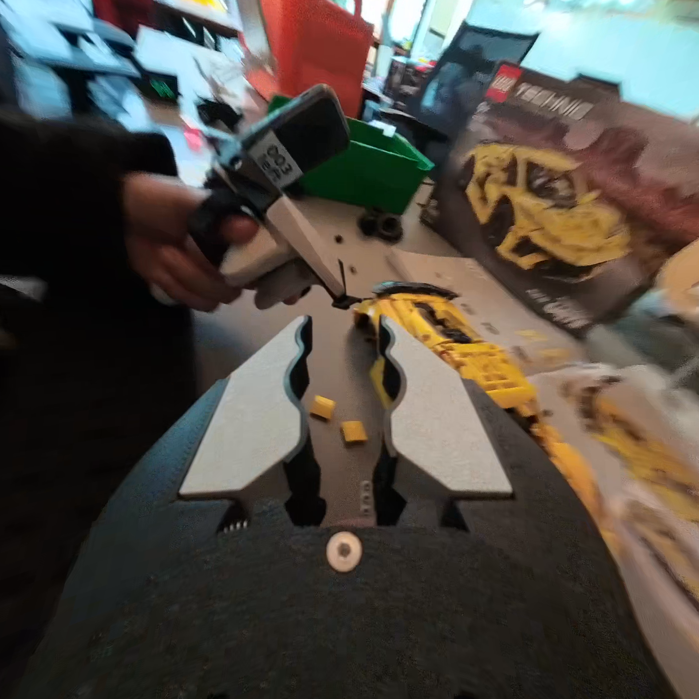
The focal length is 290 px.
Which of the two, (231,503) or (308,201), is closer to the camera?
(231,503)

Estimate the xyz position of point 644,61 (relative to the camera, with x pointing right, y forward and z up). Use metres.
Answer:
(3.106, 3.083, 3.026)

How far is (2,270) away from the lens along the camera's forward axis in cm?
23.2

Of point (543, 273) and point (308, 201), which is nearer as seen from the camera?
point (543, 273)

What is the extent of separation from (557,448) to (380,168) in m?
0.511

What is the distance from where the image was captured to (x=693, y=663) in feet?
0.639

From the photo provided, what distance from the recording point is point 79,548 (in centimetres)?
12.8

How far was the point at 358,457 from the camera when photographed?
221 mm

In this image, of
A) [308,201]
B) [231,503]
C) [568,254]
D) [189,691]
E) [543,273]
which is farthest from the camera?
[308,201]

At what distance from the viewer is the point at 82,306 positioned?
0.213m

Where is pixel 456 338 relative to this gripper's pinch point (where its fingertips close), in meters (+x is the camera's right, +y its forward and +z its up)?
(0.093, 0.099, -0.006)

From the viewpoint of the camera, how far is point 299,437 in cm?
7.4

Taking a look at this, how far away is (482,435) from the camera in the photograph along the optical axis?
7.5cm

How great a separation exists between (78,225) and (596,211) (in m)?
0.582

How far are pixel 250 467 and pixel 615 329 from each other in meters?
1.628

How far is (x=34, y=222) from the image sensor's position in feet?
0.695

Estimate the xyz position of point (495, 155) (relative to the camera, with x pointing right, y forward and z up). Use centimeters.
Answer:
(24.5, 49.1, 32.5)

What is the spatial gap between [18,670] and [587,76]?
2.429 metres

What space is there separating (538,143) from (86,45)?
1283mm

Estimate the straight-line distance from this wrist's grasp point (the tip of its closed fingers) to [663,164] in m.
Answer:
0.475

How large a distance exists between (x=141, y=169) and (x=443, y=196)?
1.672 feet

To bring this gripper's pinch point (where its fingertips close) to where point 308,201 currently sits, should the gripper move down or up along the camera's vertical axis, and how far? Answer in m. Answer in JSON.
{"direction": "up", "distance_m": 0.247}

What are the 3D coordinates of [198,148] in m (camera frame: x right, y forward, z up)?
(-0.273, 0.533, 0.365)

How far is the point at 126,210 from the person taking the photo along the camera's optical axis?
212 millimetres

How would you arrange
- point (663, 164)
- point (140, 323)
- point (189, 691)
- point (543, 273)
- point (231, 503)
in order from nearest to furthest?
point (189, 691) < point (231, 503) < point (140, 323) < point (663, 164) < point (543, 273)

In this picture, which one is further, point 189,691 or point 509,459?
point 509,459

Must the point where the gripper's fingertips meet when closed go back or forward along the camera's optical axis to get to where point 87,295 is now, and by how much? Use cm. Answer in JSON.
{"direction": "forward", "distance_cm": 7.9}
